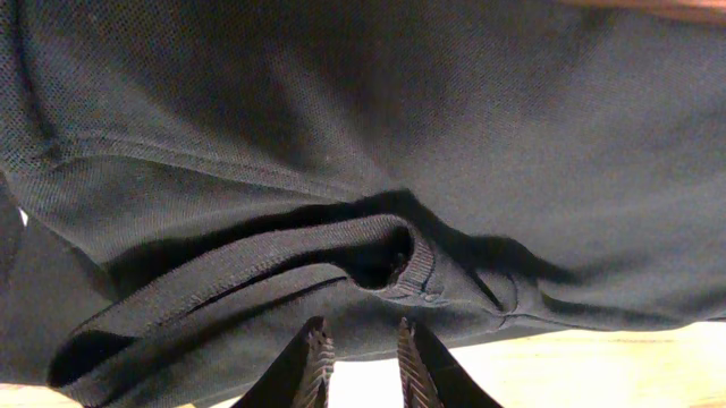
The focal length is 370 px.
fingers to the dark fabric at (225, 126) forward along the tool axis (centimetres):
3.9
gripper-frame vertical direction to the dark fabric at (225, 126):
up
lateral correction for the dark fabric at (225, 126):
left
